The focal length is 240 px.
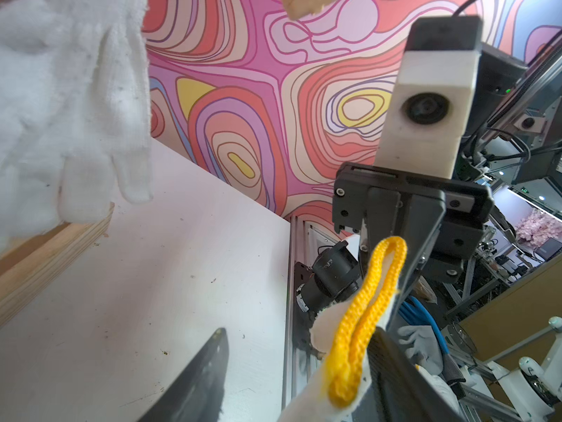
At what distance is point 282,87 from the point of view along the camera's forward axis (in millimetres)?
588

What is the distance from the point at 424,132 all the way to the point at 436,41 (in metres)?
0.043

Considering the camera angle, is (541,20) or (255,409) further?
(541,20)

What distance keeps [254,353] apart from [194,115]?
0.552 m

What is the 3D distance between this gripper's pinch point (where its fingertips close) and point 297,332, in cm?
37.6

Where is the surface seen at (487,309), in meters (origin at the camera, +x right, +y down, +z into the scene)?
(1.860, 0.829, 1.984)

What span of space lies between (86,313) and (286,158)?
520mm

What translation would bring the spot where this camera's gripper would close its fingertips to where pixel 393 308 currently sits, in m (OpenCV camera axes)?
(0.056, 0.002, 0.033)

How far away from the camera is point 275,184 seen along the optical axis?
71.8 centimetres

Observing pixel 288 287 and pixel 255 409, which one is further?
pixel 288 287

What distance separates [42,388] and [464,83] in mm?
388

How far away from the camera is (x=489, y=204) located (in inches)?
5.75

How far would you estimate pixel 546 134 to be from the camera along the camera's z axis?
0.496m

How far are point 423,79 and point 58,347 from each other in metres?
0.381

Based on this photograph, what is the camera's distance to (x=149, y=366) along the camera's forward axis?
287 millimetres

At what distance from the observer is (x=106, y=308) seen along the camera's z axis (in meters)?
0.306

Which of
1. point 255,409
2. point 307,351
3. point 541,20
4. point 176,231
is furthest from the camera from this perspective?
point 541,20

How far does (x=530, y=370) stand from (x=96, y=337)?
1110mm

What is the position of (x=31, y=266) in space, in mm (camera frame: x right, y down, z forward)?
(-240, 50, 249)

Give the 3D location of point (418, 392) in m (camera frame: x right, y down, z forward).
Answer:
(0.037, 0.046, 0.061)

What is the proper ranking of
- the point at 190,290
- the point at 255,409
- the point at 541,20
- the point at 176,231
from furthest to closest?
the point at 541,20, the point at 176,231, the point at 190,290, the point at 255,409

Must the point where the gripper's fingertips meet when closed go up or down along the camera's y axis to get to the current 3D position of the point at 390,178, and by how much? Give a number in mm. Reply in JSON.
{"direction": "up", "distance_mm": 71}

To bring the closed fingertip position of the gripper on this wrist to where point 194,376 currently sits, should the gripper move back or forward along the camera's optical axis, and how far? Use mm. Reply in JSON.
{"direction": "back", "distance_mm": 24}

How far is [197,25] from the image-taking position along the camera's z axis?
0.544 metres

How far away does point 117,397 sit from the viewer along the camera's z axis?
0.838ft

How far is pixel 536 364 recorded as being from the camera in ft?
2.261
